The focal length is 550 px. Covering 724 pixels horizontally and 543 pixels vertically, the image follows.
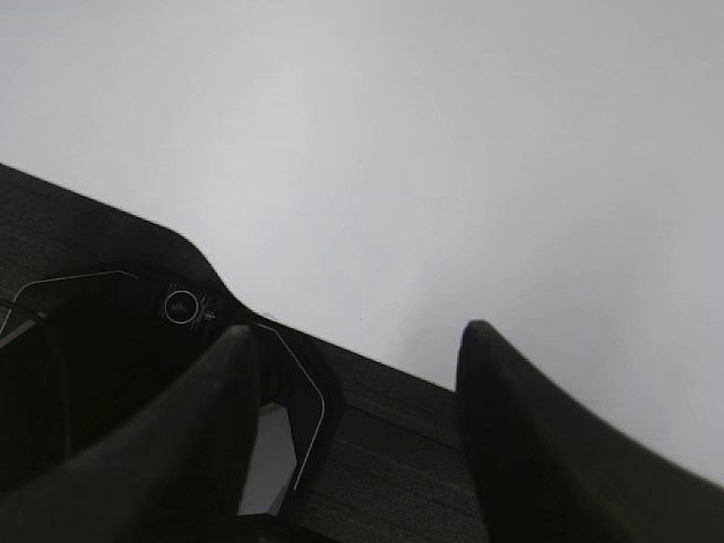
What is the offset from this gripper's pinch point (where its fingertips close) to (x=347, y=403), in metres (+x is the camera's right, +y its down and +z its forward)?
(-0.027, 0.242, 0.842)

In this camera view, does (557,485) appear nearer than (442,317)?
Yes

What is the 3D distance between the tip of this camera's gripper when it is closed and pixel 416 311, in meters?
0.159

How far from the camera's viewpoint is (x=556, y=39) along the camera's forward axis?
0.285 meters

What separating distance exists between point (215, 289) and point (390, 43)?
0.696 meters

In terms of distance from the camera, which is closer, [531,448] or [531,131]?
[531,448]

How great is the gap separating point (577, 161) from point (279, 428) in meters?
0.647

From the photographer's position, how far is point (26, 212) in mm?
982

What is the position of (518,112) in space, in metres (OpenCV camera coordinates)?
(0.078, -0.069, 0.283)

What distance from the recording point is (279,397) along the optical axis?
85.3 centimetres

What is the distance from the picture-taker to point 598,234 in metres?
0.278

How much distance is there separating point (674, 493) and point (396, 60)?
0.838ft

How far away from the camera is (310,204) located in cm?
28.2

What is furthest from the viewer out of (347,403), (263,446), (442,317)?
(347,403)

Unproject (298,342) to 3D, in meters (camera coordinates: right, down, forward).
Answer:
(-0.109, 0.153, 0.916)

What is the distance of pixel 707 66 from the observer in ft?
0.930

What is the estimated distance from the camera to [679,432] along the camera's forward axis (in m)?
0.272

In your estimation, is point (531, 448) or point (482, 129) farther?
point (482, 129)

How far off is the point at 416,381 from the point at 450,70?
75.0 centimetres

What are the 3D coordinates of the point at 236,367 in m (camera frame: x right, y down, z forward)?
(-0.023, 0.021, 0.101)

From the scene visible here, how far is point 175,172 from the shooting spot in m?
0.284

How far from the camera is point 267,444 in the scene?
757mm

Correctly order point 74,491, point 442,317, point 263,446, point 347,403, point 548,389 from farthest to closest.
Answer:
point 347,403, point 263,446, point 442,317, point 548,389, point 74,491

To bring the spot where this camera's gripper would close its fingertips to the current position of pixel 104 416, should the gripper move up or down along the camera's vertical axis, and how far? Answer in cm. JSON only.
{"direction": "down", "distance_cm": 11.3}

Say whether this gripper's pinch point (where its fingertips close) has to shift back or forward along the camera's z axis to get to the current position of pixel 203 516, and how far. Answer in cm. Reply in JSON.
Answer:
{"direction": "back", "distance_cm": 3.8}

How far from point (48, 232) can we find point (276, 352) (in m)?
0.471

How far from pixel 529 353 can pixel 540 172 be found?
91 millimetres
